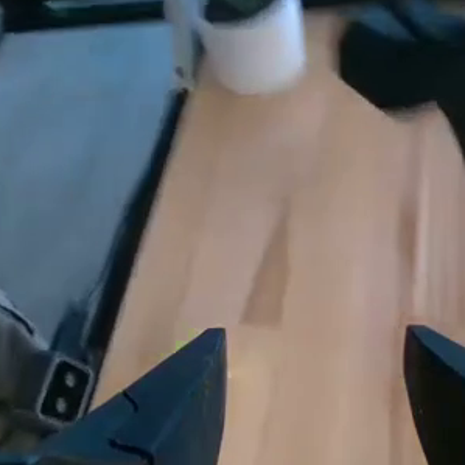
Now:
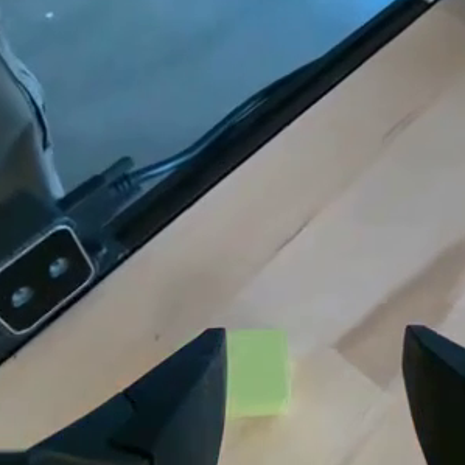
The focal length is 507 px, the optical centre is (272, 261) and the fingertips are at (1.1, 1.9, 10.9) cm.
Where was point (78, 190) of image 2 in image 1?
[56, 337]
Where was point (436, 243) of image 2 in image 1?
[263, 235]
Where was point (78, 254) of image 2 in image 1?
[76, 369]
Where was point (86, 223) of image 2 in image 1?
[71, 348]
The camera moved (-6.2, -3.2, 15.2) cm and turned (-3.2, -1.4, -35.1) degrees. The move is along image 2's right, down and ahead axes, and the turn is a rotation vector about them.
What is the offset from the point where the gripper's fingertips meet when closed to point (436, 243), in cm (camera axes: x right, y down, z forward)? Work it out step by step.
Match in image 1: (263, 235)
Lens distortion: small
Corrected for the turn = (263, 235) rotated by (3.2, 1.4, 35.1) degrees = (300, 211)
Parallax in x = 300 − 436 = -136 px
Pixels from centre = 300 − 272 = 28 px
Depth = (focal length × move right − pixels from centre × move ahead) / parallax = (507 × (-6.2) − 28 × 15.2) / (-136) = (-3143.4 − 425.6) / (-136) = -3569 / (-136) = 26.2 cm
Right of the camera = (x − centre x) × depth / focal length = (436 − 272) × 26.2 / 507 = 8.5 cm
Down from the camera = (y − centre y) × depth / focal length = (243 − 261) × 26.2 / 507 = -0.9 cm
Offset = (right, down, depth) − fingertips = (8.5, -0.9, 26.2) − (1.1, 1.9, 10.9) = (7.4, -2.8, 15.3) cm
Is that point where the fingertips would close? no
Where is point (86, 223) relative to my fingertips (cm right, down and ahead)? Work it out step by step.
Match in image 1: (71, 348)
Lens distortion: small
Corrected for the turn = (71, 348) rotated by (3.2, 1.4, 35.1) degrees = (80, 194)
Parallax in y = 194 − 223 = -29 px
Pixels from centre = 194 − 261 = -67 px
Depth = (focal length × move down − pixels from centre × move ahead) / parallax = (507 × (-3.2) − (-67) × 15.2) / (-29) = (-1622.4 − (-1018.4)) / (-29) = -604 / (-29) = 20.8 cm
Right of the camera = (x − centre x) × depth / focal length = (86 − 272) × 20.8 / 507 = -7.6 cm
Down from the camera = (y − centre y) × depth / focal length = (223 − 261) × 20.8 / 507 = -1.6 cm
Offset = (right, down, depth) − fingertips = (-7.6, -1.6, 20.8) − (1.1, 1.9, 10.9) = (-8.7, -3.5, 9.9) cm
Is that point where the fingertips would close? no
